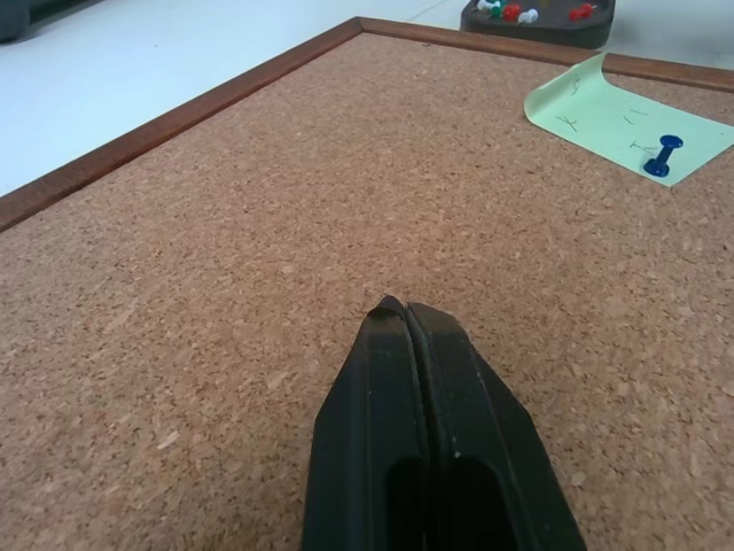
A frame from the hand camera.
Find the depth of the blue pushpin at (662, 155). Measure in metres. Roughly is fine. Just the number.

0.15

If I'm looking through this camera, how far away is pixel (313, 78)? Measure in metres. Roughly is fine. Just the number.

0.22

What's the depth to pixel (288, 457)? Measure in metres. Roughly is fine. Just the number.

0.09

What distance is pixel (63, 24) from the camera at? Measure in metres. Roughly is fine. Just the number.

0.36

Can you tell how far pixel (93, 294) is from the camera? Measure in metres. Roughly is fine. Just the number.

0.13

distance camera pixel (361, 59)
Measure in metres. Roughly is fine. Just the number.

0.24

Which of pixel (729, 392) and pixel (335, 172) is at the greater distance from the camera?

pixel (335, 172)

